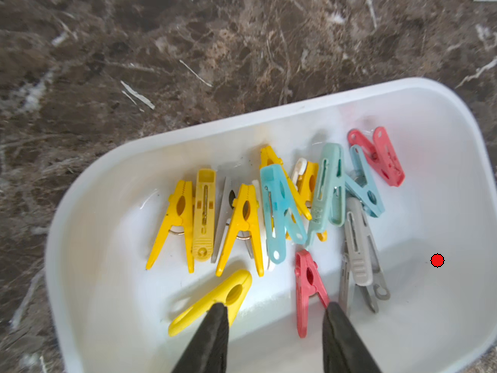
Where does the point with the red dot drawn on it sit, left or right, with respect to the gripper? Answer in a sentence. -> To grasp the point with the red dot drawn on it, the jaws have to slide right.
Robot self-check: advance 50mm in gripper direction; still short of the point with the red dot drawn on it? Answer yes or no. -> Yes
